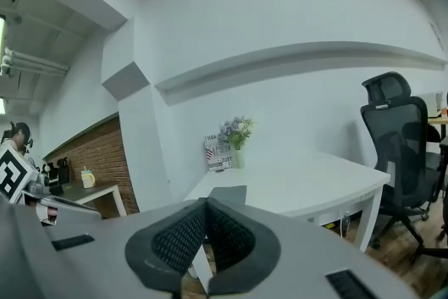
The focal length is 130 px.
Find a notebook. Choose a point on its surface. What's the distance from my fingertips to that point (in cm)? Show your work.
Where the fingertips would meet: at (198, 194), depth ≈ 10.7 cm
Notebook: at (226, 193), depth ≈ 49.4 cm
Ahead = object depth - fingertip depth = 49.4 - 10.7 = 38.7 cm
Right of the fingertips ≈ 9.1 cm
Down from the fingertips ≈ 18.8 cm
Total distance = √(ahead² + right² + down²) = √(38.7² + 9.1² + 18.8²) = 44.0 cm
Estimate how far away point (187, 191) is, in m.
1.031
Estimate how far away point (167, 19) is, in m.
0.832
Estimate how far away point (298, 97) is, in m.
0.775
